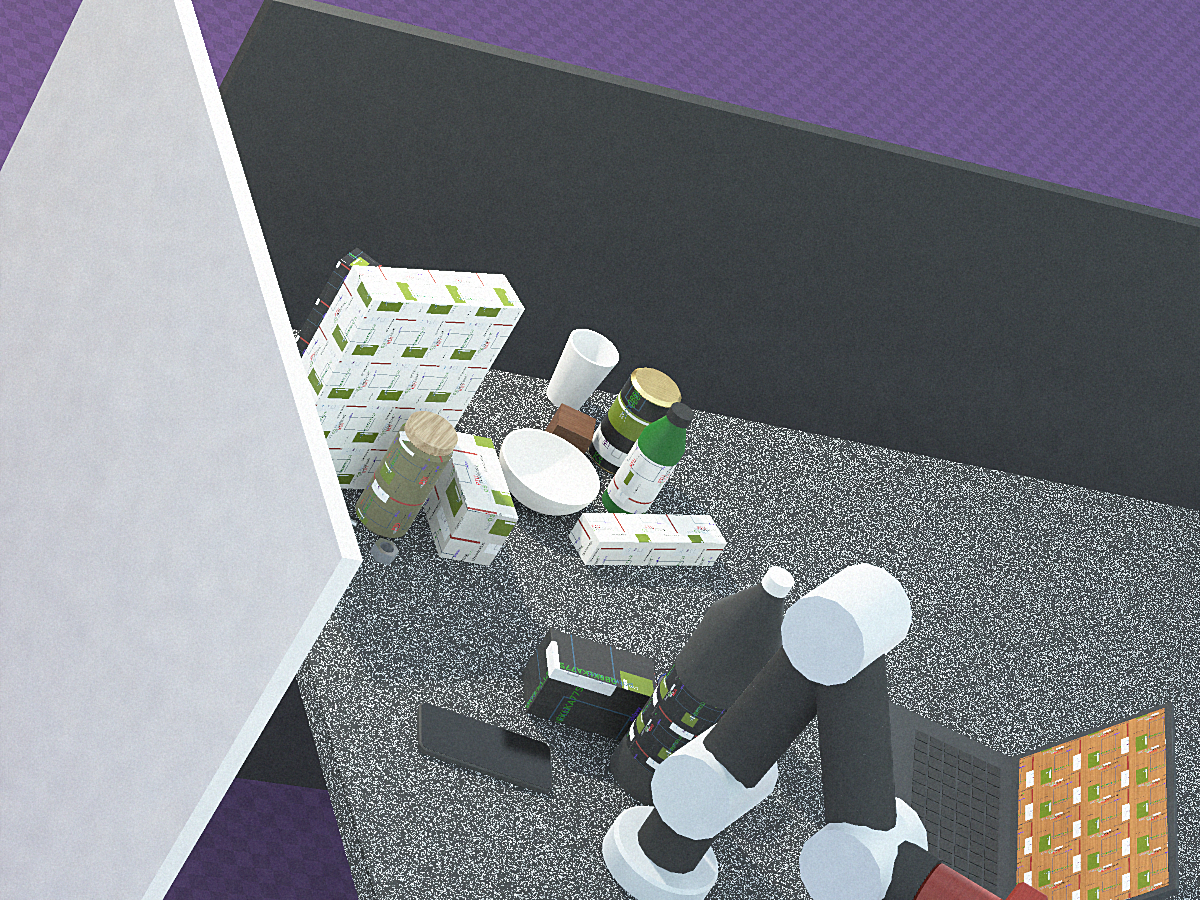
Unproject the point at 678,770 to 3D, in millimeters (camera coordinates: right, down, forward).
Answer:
(80, 327, 4026)

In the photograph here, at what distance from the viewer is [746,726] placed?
3.984 m

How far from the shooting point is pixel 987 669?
4713mm

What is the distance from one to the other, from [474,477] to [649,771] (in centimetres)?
41.0

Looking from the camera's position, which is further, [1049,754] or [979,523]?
[979,523]

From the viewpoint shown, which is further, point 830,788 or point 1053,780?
point 1053,780

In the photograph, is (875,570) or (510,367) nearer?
(875,570)

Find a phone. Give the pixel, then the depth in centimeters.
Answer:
(484, 748), 415.2 centimeters

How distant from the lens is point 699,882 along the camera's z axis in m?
4.109

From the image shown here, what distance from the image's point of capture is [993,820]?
14.663 feet

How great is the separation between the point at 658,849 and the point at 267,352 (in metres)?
0.780

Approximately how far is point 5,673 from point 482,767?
504 mm

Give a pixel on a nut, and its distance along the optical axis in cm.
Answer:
(384, 551), 431.5 cm

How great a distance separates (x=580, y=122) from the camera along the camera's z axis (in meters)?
4.727

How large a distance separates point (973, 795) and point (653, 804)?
1.486ft

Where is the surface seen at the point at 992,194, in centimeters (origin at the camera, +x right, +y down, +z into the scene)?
(49.7, -32.3, 499.0)

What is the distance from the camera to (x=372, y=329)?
420.8 centimetres

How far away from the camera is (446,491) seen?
4388 millimetres

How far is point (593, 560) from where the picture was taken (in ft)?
14.739
